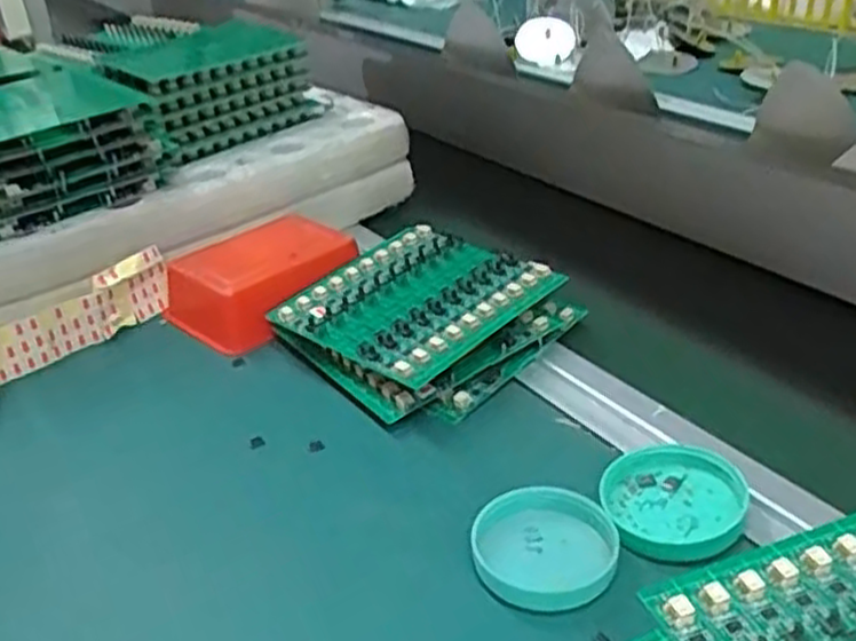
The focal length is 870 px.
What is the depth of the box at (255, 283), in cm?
61.3
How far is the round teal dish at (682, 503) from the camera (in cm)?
41.1
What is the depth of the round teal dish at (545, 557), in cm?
38.8
